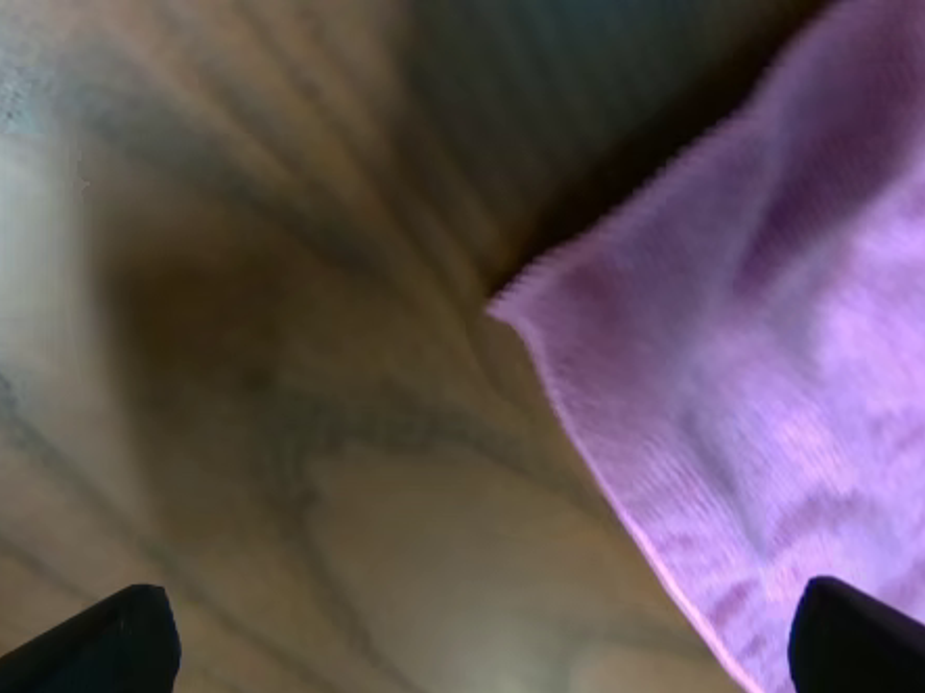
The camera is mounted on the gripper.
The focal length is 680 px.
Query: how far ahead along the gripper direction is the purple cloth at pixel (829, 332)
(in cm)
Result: 9.3 centimetres
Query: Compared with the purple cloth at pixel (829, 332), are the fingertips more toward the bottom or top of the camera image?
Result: Bottom
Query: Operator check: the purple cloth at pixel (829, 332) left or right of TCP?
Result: Right
